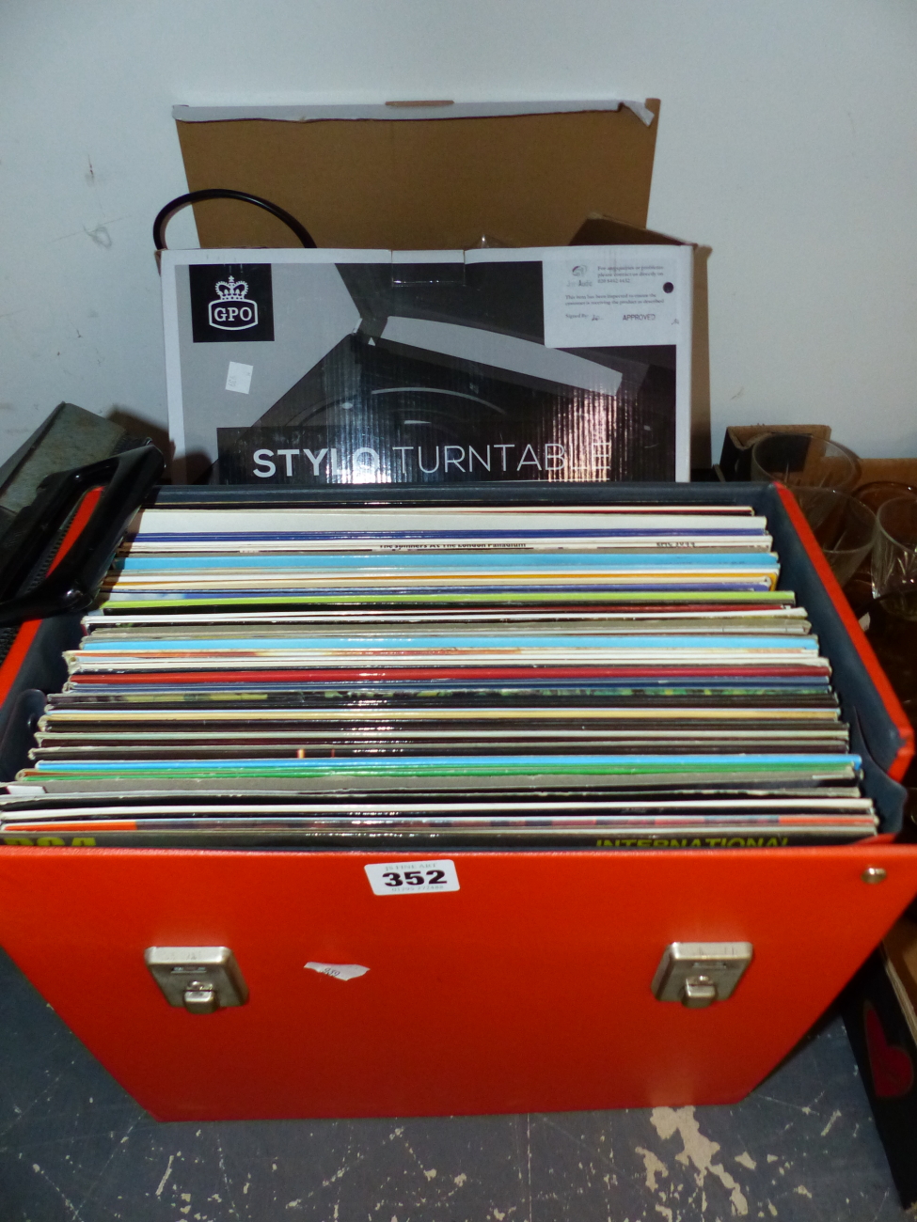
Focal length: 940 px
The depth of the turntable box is 22.2 in.
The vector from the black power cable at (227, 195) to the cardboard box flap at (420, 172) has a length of 4.5 in.
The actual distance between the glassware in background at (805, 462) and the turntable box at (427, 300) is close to 11.0 in.
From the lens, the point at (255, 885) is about 14.3 in away.
